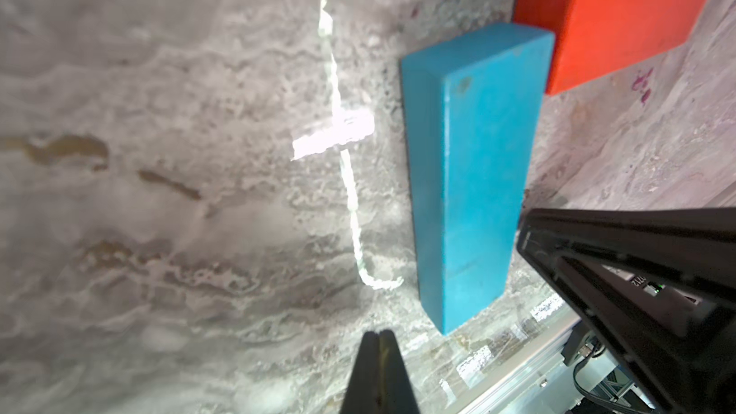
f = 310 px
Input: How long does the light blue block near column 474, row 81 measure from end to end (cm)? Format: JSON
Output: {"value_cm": 8.6}
